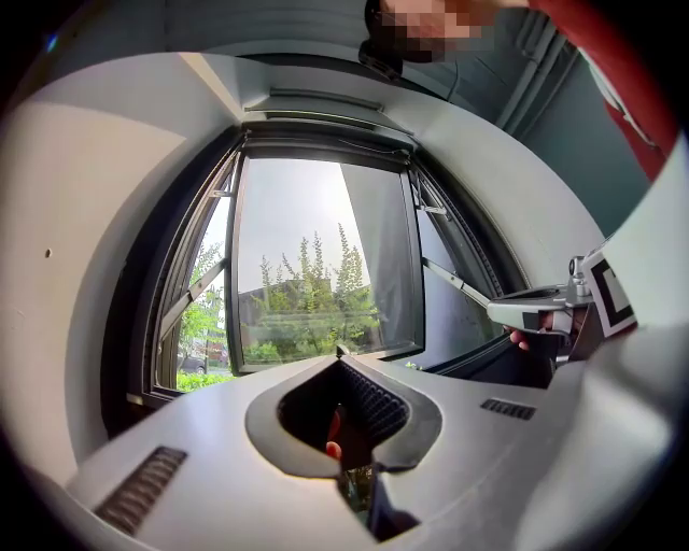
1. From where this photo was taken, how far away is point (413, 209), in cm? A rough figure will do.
60 cm
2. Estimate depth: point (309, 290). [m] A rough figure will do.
0.53 m
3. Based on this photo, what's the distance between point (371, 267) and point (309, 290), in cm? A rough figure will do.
24 cm
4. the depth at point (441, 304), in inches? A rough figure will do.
23 in
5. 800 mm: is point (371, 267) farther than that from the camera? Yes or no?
No
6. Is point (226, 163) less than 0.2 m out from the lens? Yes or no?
No
